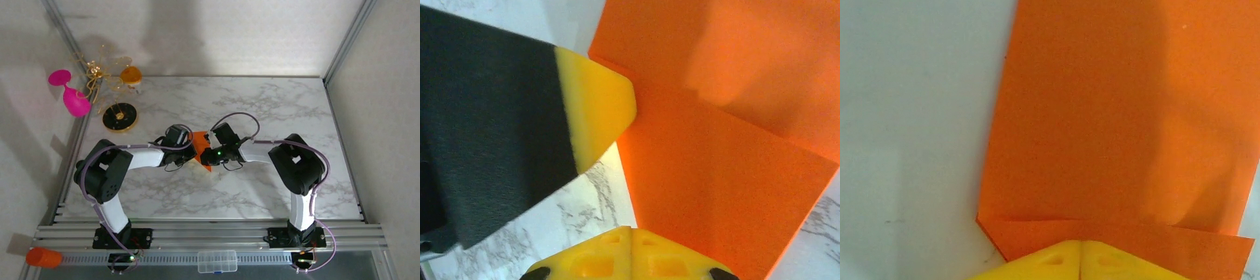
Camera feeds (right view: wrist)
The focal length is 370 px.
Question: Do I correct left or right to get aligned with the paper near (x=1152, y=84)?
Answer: right

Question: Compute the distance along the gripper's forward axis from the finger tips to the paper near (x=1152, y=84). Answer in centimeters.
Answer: ~2.2 cm

